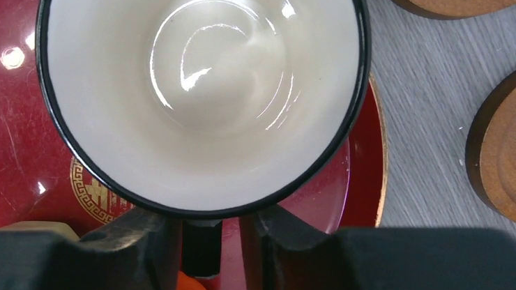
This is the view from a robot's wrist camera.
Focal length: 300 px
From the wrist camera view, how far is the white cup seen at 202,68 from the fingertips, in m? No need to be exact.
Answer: ~0.07 metres
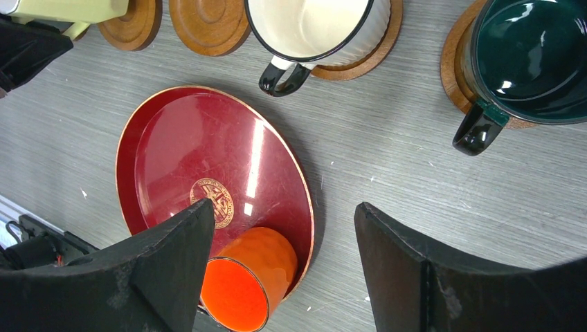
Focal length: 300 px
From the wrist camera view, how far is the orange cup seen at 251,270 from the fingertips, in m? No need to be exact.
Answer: ~0.16 metres
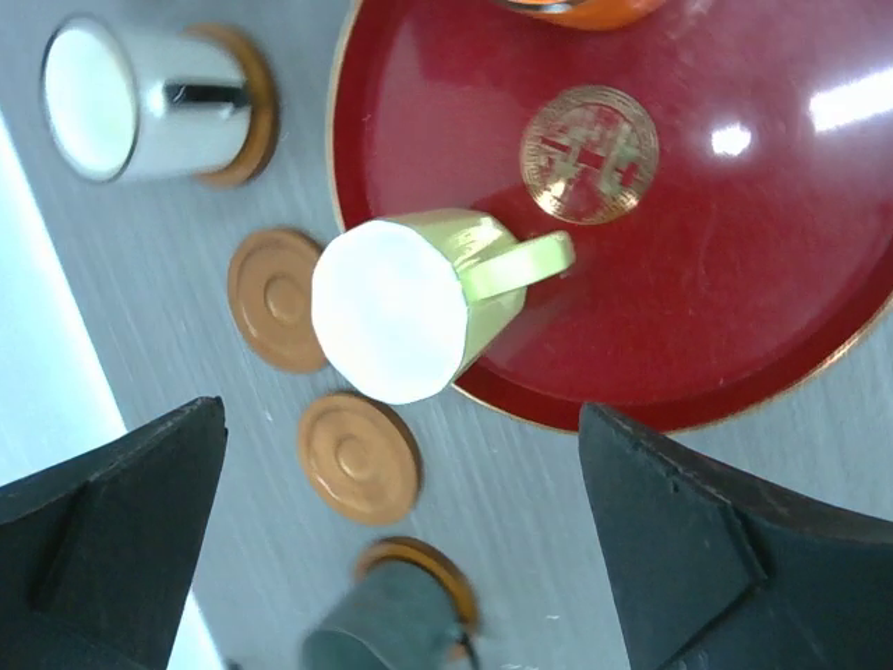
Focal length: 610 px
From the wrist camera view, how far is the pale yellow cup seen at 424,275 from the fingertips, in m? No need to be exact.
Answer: ~0.11 metres
